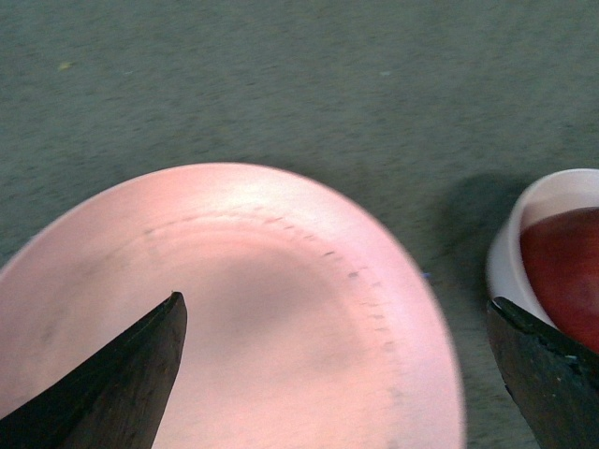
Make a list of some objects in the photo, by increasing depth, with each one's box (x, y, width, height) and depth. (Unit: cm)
red apple: [520, 208, 79, 145], 17.8 cm
pink plate: [0, 164, 465, 285], 20.2 cm
white cup: [487, 168, 112, 159], 22.1 cm

